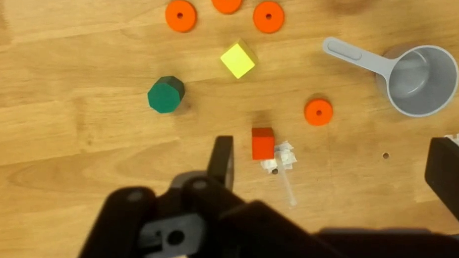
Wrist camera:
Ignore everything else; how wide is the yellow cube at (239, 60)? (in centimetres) I'd say 3.6 centimetres.
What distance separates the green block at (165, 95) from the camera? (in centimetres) That's 43.2 centimetres.
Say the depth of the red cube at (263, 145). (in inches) Estimated at 18.2 inches.
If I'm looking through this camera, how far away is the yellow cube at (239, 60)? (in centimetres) Somewhere near 43.4 centimetres.
